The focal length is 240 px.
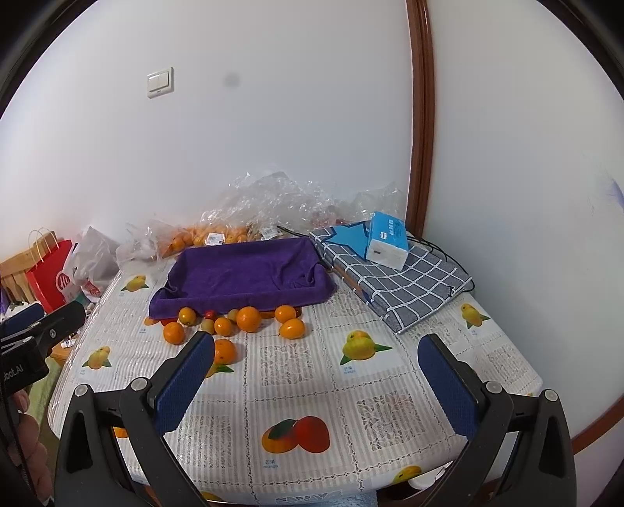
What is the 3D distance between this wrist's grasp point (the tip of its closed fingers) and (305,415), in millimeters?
206

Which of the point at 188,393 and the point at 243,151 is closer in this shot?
the point at 188,393

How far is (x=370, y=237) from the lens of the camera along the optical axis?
510 millimetres

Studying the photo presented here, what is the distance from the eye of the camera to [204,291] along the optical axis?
0.467 m

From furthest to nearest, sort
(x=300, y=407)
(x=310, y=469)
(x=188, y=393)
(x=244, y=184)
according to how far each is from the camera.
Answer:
(x=244, y=184) → (x=300, y=407) → (x=310, y=469) → (x=188, y=393)

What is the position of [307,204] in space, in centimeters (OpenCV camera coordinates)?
(-2.5, -17.8, 69.1)

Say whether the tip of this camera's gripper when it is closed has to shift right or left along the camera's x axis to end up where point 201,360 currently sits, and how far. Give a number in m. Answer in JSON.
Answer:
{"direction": "left", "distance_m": 0.053}

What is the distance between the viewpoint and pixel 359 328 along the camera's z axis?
1.292 ft

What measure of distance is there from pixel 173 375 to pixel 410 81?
2.872 feet

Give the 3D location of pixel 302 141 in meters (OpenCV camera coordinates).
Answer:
(-0.041, -0.361, 0.633)

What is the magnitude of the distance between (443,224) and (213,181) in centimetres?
72.0

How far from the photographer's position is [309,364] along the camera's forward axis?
0.333 meters

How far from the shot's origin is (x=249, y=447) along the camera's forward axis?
0.725ft

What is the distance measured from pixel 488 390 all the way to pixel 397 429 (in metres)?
0.243

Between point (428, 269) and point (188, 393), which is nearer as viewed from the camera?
point (188, 393)

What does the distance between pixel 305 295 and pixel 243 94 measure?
57.2 centimetres

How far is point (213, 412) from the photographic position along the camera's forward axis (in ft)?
0.844

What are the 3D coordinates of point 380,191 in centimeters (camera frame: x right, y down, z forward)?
(20.8, -24.1, 74.1)

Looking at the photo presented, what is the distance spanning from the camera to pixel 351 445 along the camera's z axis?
22.6cm

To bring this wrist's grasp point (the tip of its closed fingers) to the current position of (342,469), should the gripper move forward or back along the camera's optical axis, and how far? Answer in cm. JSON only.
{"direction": "forward", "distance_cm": 7.1}

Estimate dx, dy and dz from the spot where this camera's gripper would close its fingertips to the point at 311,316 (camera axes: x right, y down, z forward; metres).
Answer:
(-0.011, 0.053, 0.291)

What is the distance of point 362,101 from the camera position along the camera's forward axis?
1.933 feet

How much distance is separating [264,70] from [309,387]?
753 millimetres

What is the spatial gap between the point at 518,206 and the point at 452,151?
267mm

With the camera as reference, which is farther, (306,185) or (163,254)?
(306,185)

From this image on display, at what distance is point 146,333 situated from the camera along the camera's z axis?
0.362m

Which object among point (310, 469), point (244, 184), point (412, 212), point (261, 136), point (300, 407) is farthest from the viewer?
point (412, 212)
